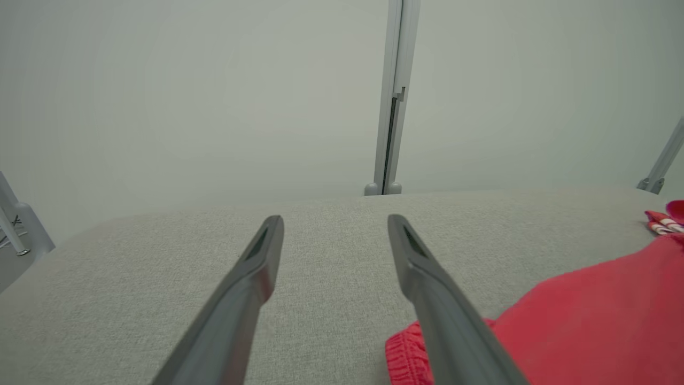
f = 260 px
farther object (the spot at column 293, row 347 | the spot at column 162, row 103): spot at column 162, row 103
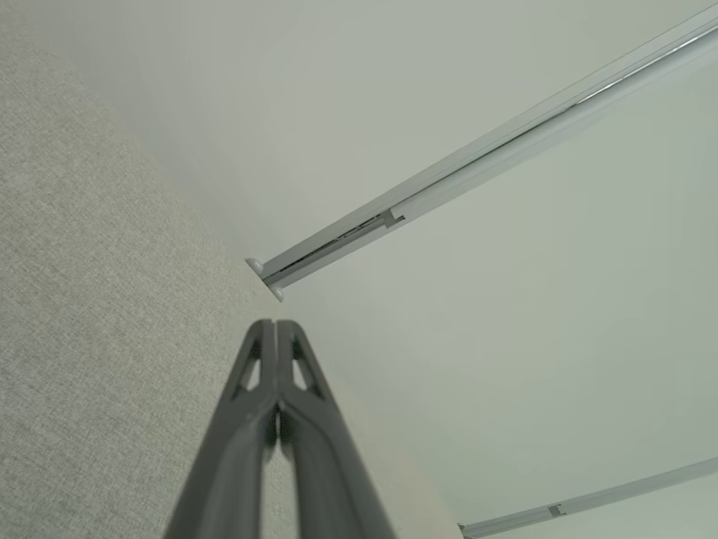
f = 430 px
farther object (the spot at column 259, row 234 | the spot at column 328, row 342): spot at column 328, row 342
